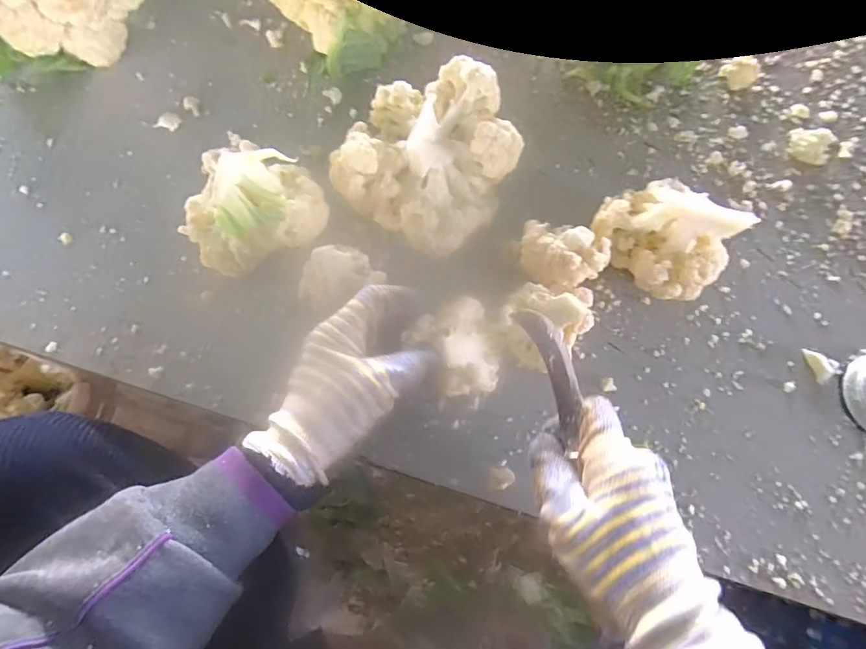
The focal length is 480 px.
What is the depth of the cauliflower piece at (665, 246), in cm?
34.3
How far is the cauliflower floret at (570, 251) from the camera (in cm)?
35.9
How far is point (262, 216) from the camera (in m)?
0.326
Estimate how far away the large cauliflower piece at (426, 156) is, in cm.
36.5
